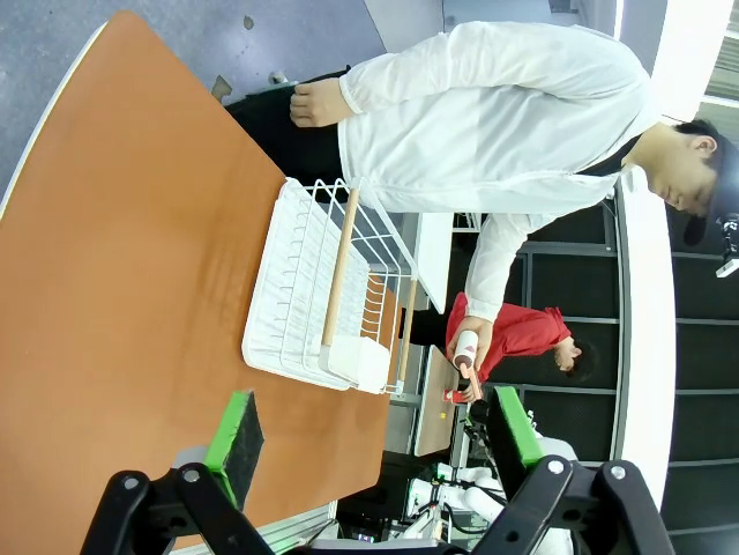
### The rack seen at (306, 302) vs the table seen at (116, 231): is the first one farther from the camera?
yep

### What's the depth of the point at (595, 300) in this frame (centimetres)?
I'd estimate 295.2 centimetres.

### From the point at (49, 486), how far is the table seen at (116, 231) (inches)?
approx 10.4 inches

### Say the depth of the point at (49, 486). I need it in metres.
The camera is 0.273 metres from the point at (49, 486).

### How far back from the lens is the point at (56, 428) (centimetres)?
Roughly 29.4 centimetres from the viewpoint.

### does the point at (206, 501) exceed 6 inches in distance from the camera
nope

